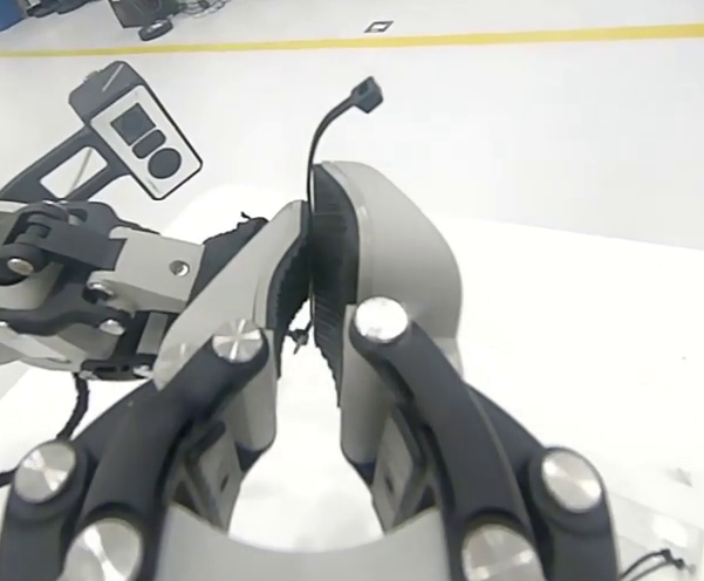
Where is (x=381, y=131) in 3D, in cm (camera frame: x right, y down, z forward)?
(9.9, -58.4, 182.5)

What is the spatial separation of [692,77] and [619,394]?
1.683 metres

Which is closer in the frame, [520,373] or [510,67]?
[520,373]

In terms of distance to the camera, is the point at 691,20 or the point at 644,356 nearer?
the point at 644,356

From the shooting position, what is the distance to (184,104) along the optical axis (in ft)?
7.728

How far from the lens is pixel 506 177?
1.522 meters

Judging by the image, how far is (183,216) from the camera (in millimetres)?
634

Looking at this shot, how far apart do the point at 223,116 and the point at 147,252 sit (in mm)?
2212

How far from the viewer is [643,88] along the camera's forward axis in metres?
1.639

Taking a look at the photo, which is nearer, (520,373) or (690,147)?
(520,373)

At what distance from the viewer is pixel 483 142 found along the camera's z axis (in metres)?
1.649

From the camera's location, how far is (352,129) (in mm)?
1888

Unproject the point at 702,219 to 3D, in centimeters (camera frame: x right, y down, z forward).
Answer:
(81.1, -18.3, 128.2)

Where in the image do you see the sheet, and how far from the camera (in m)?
[669,554], 0.317 m

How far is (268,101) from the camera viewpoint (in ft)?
7.087

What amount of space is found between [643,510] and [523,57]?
193.8 cm

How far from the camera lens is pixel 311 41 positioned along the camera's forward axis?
247.6 centimetres

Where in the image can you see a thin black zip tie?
(366, 95)

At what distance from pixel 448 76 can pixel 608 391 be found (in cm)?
183.3
